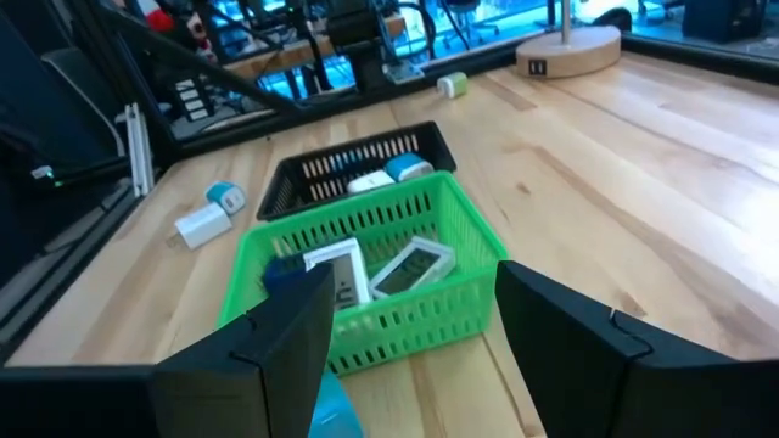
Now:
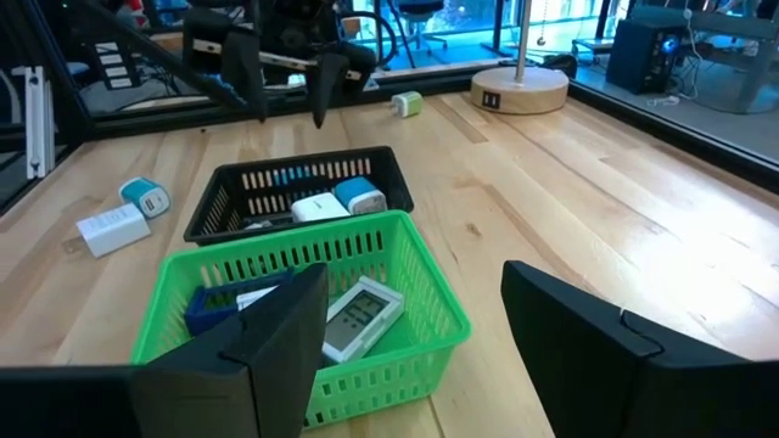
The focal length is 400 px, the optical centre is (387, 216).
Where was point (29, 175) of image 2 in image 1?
[136, 194]
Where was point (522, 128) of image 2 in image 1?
[573, 89]
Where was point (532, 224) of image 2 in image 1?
[584, 176]
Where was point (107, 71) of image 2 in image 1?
[187, 105]
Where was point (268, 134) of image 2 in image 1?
[325, 132]
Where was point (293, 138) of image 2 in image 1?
[348, 132]
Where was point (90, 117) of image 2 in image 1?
[177, 141]
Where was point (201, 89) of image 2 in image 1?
[265, 103]
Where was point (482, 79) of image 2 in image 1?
[526, 48]
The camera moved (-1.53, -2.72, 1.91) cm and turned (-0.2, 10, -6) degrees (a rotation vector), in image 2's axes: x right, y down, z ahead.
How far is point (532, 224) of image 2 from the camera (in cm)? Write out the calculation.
In image 1: (584, 176)
Lens distortion: small
With the camera's turn undone = (584, 176) rotated by (0.2, -10, 6) degrees = (506, 193)
Disparity in y = 193 - 224 = -31 px
Pixels from centre = 193 - 216 = -23 px
Depth = (focal length * move down - pixels from centre * move ahead) / disparity = (400 * (-2.72) - (-23) * 1.91) / (-31) = (-1088 - (-43.93)) / (-31) = -1044.07 / (-31) = 33.7 cm
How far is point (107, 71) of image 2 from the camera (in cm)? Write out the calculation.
In image 1: (187, 105)
Lens distortion: small
With the camera's turn undone = (187, 105) rotated by (0.2, -10, 6) degrees = (105, 65)
Disparity in y = 65 - 71 = -6 px, too small to triangulate
Depth ≈ 146.4 cm
